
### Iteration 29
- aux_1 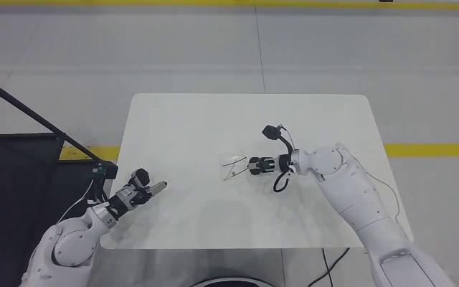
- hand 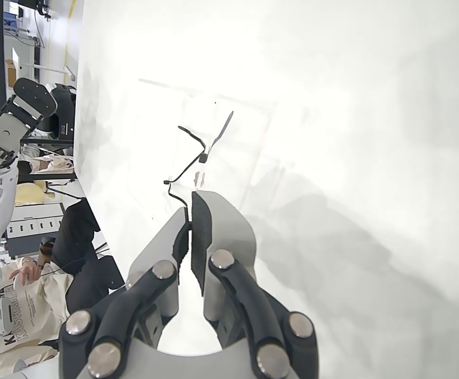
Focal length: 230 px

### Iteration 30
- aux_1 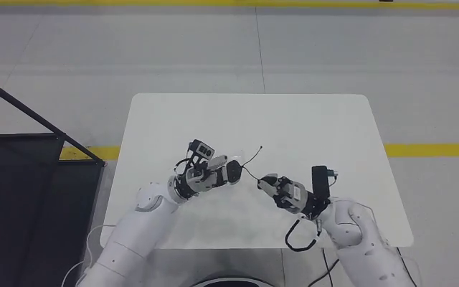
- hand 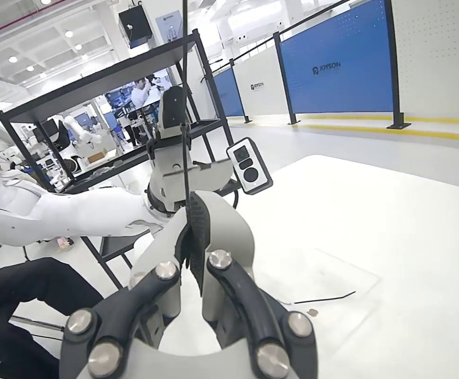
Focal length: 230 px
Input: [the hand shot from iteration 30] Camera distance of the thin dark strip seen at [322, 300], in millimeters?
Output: 315
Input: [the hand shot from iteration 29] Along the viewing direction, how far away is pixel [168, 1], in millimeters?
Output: 193
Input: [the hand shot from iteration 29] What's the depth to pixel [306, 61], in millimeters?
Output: 124
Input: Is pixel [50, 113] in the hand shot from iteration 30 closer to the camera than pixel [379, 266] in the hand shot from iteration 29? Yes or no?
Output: no
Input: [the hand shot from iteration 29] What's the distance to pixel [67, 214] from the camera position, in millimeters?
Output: 848
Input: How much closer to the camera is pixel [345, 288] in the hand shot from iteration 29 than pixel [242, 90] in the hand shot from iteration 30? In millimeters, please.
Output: 3118
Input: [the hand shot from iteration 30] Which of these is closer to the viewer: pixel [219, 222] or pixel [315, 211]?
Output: pixel [219, 222]
